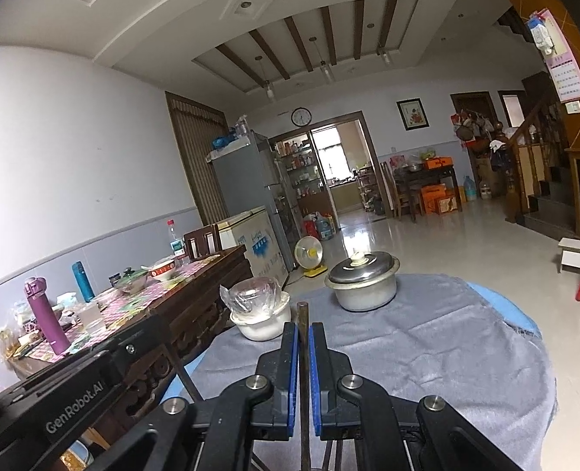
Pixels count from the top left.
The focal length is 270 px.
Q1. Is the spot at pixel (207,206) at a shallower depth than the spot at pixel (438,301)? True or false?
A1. False

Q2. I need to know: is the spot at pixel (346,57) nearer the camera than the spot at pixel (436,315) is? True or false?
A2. False

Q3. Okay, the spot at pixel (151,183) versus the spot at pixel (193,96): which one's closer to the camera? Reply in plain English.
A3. Between the spot at pixel (151,183) and the spot at pixel (193,96), the one that comes first in depth is the spot at pixel (151,183).

